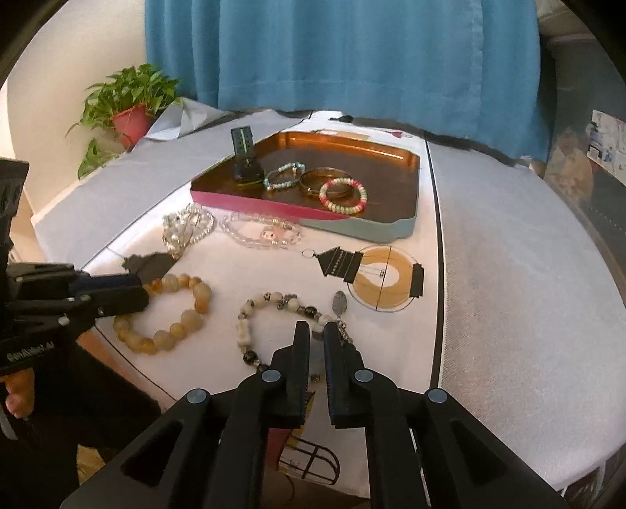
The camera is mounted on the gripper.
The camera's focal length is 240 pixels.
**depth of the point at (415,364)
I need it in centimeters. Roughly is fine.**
12

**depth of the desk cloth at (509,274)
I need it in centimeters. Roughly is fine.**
16

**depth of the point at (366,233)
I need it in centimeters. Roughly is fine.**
19

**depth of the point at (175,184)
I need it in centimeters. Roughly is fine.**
30

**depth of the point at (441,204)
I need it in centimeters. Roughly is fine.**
24

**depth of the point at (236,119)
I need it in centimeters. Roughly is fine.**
65

